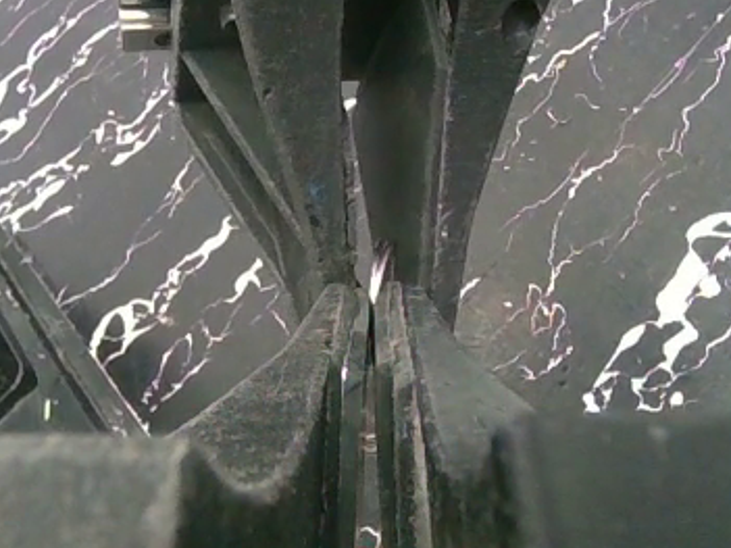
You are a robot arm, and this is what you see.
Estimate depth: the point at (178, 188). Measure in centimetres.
43.2 centimetres

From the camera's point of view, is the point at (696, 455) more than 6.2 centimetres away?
No

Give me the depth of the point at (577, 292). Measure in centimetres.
30.7 centimetres

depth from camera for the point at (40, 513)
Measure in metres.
0.034 metres

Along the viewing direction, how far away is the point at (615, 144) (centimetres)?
33.2 centimetres

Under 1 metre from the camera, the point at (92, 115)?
Yes

